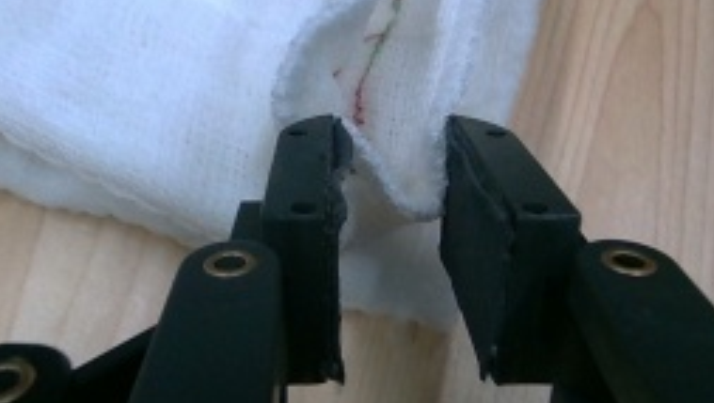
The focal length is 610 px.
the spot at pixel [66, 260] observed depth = 5.2 inches
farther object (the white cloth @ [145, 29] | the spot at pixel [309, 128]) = the white cloth @ [145, 29]
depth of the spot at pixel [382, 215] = 4.0 inches
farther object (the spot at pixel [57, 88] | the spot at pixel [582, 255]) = the spot at pixel [57, 88]
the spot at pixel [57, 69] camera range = 4.8 inches
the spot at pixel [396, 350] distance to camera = 4.8 inches
